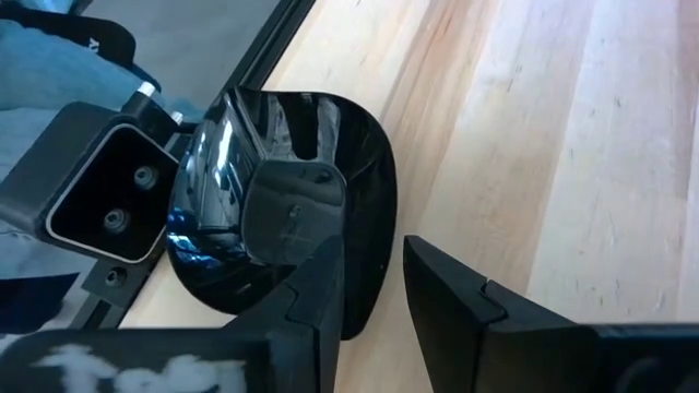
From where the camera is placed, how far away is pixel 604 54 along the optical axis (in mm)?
161

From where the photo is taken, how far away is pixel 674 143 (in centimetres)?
14.0

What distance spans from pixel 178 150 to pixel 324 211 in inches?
2.50

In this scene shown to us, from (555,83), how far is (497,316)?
0.448 ft

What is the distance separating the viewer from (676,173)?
0.135 metres

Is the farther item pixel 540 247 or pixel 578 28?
pixel 578 28

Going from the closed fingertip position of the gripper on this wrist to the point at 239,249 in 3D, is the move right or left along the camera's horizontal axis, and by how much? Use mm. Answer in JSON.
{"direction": "left", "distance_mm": 50}

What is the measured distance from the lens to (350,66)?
17.8cm

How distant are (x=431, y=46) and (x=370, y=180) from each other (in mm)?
89

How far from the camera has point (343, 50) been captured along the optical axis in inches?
7.19

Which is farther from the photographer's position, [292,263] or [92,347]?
[292,263]

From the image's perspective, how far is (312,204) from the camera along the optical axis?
140mm

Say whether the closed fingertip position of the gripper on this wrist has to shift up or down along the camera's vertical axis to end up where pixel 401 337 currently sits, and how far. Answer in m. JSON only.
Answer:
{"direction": "down", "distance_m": 0.031}

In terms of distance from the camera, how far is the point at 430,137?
156 mm

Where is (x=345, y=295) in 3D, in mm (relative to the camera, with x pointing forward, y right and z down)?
(111, -1, 31)

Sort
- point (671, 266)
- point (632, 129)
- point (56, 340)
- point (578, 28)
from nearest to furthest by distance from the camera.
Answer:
point (56, 340) → point (671, 266) → point (632, 129) → point (578, 28)

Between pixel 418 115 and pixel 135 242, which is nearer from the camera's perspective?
pixel 135 242

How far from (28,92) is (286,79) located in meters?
0.474

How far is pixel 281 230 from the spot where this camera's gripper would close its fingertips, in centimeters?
4.6

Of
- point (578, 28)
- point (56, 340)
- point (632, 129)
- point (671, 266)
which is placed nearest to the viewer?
point (56, 340)

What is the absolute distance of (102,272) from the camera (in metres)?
0.147

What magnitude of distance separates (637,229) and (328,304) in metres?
0.126

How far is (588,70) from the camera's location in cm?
15.9

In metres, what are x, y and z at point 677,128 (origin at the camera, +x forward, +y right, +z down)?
(0.142, 0.133, -0.027)

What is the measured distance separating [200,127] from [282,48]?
79mm

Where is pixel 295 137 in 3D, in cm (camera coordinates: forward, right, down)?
(14.3, -2.1, -2.4)

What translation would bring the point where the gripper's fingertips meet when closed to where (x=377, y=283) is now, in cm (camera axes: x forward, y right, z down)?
(0.5, -0.1, 0.9)
